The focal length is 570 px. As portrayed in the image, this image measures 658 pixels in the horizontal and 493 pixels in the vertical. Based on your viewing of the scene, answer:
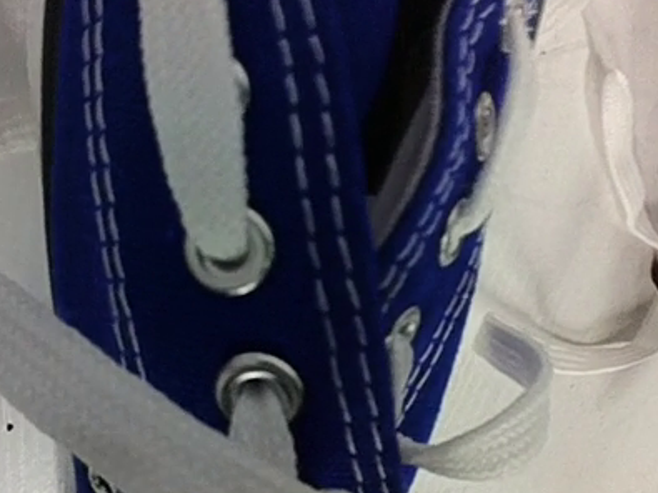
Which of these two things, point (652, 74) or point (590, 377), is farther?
point (590, 377)

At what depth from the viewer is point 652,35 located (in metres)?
0.142

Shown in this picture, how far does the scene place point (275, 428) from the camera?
0.063 meters

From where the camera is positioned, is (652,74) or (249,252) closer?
(249,252)

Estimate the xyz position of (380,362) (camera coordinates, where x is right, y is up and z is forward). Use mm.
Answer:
(6, -13, 64)

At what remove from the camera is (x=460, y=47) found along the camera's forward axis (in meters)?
0.079

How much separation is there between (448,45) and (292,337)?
0.047m

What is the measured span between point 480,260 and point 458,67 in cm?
7.1

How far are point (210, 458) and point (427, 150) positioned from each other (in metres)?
0.050

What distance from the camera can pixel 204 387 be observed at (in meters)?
0.063

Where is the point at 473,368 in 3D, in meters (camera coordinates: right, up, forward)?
(0.042, -0.035, 0.158)

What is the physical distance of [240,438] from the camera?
0.205 feet

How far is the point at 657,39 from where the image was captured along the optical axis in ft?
0.471

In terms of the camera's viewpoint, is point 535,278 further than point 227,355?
Yes

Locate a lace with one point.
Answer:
(112, 438)

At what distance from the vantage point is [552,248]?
0.153 meters

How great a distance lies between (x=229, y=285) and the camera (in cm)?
6.1
